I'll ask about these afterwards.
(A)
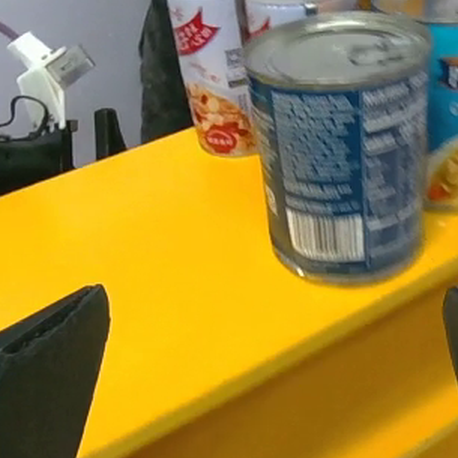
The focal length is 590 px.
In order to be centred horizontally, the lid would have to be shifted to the left.
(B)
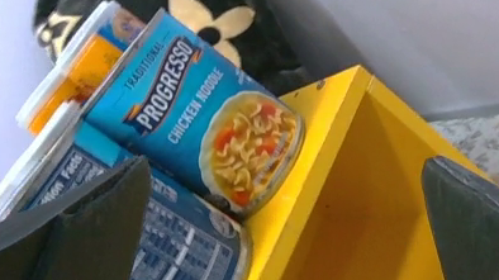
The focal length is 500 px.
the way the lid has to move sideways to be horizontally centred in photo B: right.
